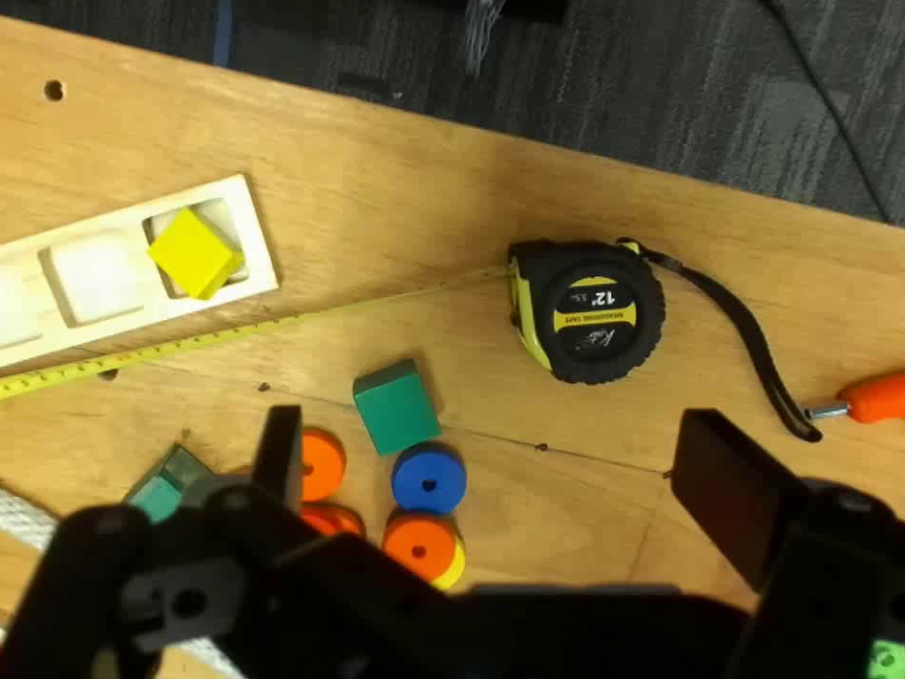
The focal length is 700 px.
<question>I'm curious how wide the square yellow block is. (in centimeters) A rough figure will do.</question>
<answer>3cm</answer>
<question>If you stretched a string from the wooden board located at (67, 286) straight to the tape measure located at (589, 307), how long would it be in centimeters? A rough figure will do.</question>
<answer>24cm</answer>
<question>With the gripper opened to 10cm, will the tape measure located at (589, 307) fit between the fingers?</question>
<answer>Yes</answer>
